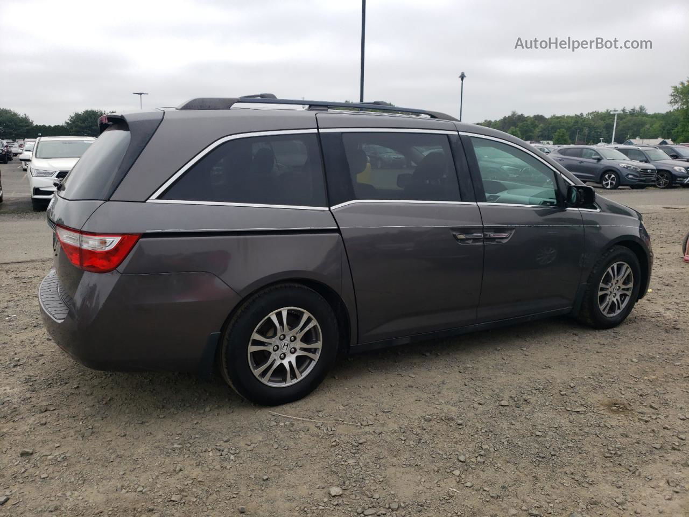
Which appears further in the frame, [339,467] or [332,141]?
[332,141]

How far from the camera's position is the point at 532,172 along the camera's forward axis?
462 cm

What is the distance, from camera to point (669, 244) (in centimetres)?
941

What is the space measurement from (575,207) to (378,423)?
8.13 feet

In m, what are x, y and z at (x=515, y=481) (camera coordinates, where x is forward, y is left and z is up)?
(2.86, -0.82, -1.07)

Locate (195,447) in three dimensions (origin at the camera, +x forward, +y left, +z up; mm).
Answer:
(3125, 779, -990)

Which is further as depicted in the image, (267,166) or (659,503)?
(267,166)

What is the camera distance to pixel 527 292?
14.6ft

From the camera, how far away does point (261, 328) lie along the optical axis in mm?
3406

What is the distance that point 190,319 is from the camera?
3.16 meters

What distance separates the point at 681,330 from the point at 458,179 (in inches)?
101

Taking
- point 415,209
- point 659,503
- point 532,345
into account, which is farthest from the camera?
point 532,345

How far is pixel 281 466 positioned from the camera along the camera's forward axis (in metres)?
2.97

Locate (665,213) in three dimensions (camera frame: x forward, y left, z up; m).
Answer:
(14.10, -7.58, 1.06)

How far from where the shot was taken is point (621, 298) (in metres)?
5.12

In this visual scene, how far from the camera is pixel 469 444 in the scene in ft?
10.4

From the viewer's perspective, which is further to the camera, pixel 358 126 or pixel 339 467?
pixel 358 126

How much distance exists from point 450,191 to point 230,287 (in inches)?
67.4

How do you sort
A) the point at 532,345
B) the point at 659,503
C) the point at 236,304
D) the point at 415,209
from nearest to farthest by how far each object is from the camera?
1. the point at 659,503
2. the point at 236,304
3. the point at 415,209
4. the point at 532,345

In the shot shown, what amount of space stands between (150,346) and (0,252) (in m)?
6.07

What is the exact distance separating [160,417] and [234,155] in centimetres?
156

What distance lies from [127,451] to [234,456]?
562 millimetres

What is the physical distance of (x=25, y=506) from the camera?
2615mm
